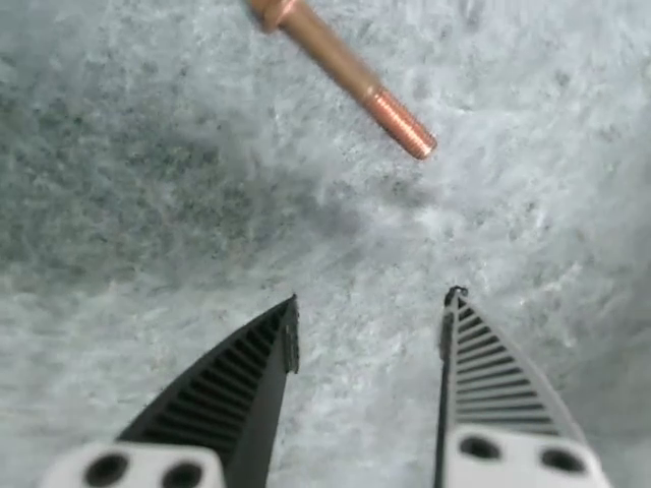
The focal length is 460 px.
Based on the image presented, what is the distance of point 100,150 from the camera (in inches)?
5.46

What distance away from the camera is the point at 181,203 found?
0.143 meters

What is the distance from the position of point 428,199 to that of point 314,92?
0.054 m

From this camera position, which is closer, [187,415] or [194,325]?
[187,415]

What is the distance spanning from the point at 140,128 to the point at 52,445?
9.7 cm

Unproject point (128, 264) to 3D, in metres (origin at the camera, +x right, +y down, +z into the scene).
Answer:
(-0.059, 0.006, 0.139)

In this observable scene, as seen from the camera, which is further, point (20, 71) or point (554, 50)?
point (554, 50)

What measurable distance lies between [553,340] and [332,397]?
87mm

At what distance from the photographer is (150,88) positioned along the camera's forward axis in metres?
0.143

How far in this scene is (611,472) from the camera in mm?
176

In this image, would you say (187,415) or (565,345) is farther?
(565,345)

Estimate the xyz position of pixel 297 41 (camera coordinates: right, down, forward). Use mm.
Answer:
(-9, -66, 151)

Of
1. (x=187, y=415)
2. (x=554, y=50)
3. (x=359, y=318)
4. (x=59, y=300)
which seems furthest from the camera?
(x=554, y=50)

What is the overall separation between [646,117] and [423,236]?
112mm

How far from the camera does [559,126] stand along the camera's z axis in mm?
178

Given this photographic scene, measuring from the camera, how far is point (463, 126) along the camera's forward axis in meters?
0.168

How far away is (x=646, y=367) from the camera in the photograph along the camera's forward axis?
0.182m

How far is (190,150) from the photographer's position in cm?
14.5

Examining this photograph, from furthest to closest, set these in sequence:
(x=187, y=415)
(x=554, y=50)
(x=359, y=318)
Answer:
(x=554, y=50), (x=359, y=318), (x=187, y=415)

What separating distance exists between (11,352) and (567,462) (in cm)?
14.0

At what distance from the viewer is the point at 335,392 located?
152mm

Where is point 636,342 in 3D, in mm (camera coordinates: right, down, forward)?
(122, 39, 181)

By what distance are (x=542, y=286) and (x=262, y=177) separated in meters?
0.110
